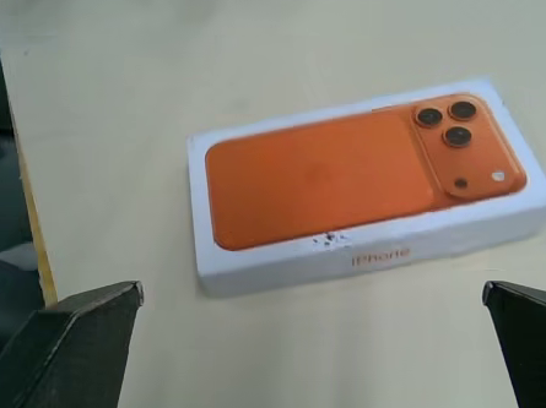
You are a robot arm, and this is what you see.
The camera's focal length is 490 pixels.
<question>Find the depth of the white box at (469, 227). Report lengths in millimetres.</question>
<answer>About 221 millimetres.</answer>
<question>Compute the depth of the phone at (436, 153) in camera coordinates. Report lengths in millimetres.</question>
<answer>About 234 millimetres.</answer>
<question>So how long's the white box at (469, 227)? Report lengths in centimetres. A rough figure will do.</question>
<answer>About 17 centimetres.</answer>
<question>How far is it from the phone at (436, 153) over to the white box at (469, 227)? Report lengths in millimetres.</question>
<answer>About 40 millimetres.</answer>
